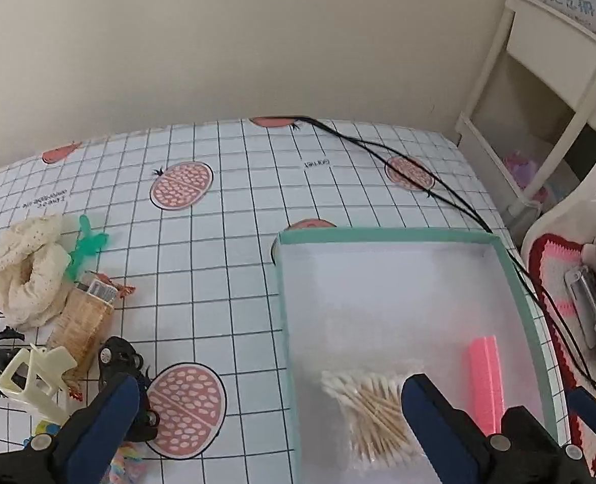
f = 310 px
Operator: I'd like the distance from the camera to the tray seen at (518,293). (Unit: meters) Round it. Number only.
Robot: 0.24
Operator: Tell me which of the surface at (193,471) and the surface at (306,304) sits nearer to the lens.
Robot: surface at (193,471)
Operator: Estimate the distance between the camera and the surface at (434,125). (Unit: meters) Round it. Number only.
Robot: 0.50
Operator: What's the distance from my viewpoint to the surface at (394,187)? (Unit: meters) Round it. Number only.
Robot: 0.33
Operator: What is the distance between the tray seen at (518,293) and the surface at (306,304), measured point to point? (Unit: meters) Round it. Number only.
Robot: 0.21
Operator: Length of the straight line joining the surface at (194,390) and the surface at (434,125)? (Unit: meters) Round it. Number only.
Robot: 0.54
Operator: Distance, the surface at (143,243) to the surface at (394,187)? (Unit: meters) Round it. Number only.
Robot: 0.26
